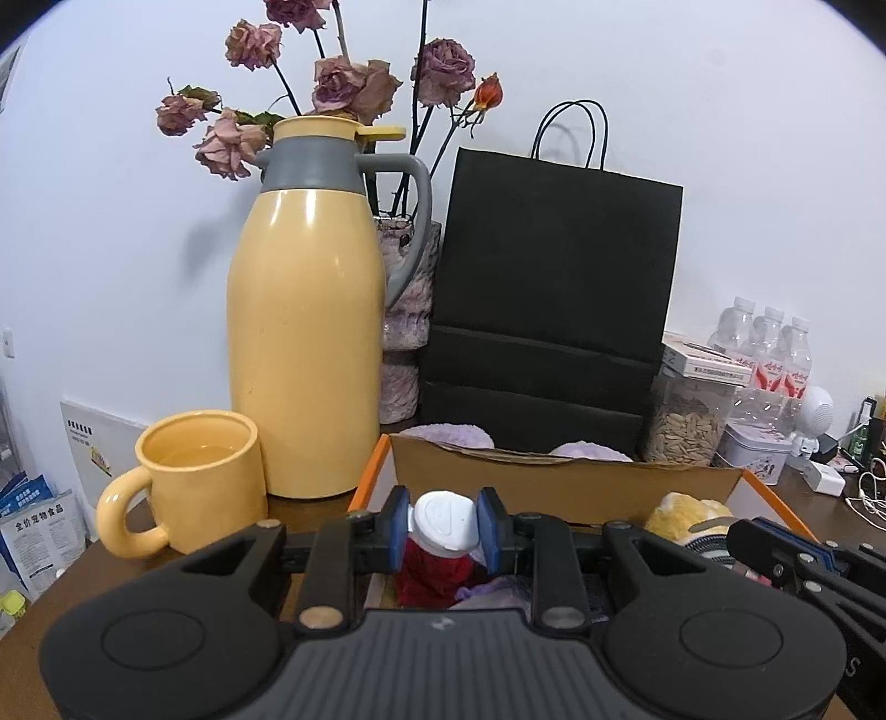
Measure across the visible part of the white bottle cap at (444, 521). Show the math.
True span: about 2.4 cm
Endpoints: (444, 490), (444, 557)
Apparent span = 557 - 490 = 67 px
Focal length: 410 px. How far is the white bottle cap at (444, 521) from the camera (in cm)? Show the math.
Distance from the camera = focal length * true span / apparent span = 410 * 2.4 / 67 = 14.7 cm
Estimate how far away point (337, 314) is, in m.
0.29
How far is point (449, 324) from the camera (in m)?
0.44
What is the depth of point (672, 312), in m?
0.49
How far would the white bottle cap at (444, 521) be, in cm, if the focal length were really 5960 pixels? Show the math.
Distance from the camera = focal length * true span / apparent span = 5960 * 2.4 / 67 = 213.5 cm
